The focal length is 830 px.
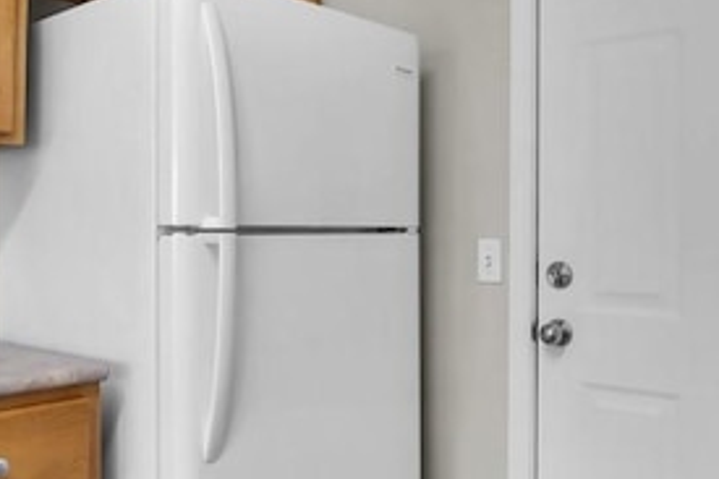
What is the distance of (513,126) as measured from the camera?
6.85ft

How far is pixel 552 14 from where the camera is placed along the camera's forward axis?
204 centimetres

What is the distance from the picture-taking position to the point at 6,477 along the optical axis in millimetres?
1433

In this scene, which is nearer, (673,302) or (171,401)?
(171,401)

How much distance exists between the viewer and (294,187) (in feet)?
5.82

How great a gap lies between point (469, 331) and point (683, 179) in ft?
2.17

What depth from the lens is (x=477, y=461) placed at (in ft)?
7.16

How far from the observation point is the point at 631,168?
1.92 metres

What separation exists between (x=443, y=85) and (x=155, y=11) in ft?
2.94

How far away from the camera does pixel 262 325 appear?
171cm

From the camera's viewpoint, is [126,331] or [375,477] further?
[375,477]

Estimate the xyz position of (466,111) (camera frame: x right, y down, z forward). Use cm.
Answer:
(28, -34, 220)

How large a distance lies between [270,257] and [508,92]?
795 millimetres

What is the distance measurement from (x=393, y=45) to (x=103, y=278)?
0.89 metres

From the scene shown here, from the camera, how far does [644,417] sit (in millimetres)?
1910

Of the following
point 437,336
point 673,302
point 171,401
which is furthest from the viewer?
point 437,336

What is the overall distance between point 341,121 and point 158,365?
0.68 m

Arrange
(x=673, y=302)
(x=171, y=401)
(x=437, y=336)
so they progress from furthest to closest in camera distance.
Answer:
(x=437, y=336) → (x=673, y=302) → (x=171, y=401)

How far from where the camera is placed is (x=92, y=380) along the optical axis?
1565 mm

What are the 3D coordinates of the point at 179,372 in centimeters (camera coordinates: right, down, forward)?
(-34, 25, 156)

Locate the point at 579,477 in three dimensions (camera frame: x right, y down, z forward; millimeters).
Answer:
(521, 568, 2001)

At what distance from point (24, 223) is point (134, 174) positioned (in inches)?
17.5

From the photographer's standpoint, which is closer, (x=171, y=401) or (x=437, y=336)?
(x=171, y=401)
